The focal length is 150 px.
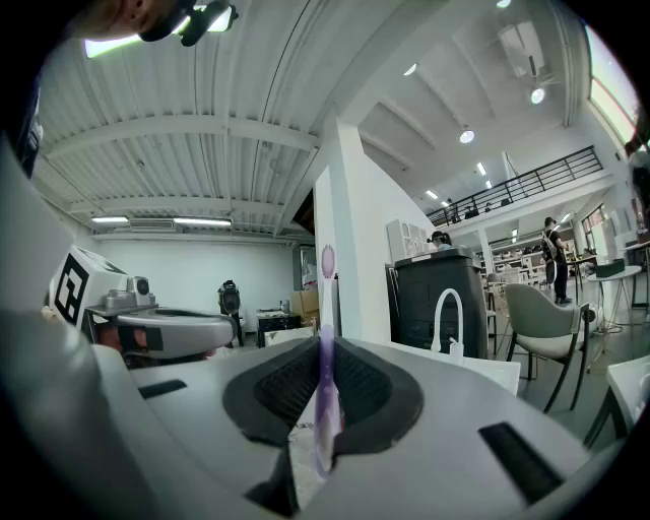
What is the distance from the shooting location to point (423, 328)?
2.776ft

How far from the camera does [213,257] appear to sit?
344.7 cm

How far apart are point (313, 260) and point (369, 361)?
266.0 cm

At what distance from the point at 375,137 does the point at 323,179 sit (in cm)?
354.1

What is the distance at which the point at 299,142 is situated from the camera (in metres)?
1.447

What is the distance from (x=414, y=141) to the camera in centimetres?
400.3

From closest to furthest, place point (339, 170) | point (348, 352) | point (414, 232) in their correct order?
point (348, 352), point (339, 170), point (414, 232)

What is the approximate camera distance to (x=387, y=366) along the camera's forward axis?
65 mm

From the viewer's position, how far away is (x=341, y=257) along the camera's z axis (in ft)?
3.235

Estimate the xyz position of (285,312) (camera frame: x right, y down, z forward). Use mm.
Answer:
(-631, 811, 2283)

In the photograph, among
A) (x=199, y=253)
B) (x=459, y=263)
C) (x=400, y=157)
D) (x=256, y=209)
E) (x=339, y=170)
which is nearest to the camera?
(x=459, y=263)

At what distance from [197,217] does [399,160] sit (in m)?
6.399

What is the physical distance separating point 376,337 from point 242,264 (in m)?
3.812

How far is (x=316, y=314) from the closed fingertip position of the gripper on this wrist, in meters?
1.852

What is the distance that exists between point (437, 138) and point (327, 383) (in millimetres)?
6630

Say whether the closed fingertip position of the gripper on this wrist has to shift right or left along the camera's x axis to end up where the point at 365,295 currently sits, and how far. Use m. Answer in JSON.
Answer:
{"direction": "right", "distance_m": 0.227}

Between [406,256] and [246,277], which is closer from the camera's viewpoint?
[406,256]

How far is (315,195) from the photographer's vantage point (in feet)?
6.404

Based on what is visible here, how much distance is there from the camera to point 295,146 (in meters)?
1.490

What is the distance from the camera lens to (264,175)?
84.27 inches

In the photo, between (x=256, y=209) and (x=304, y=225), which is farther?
(x=304, y=225)

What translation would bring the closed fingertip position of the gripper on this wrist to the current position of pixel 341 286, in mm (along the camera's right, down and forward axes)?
(106, 118, 869)

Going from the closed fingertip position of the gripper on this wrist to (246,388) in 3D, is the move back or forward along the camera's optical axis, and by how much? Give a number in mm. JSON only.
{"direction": "back", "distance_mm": 63}

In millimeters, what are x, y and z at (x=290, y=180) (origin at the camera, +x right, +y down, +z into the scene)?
(-570, -1293, 2277)

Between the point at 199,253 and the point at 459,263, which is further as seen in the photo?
the point at 199,253

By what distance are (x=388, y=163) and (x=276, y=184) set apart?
445.8cm

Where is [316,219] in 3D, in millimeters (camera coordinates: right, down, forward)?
(-126, -510, 1891)
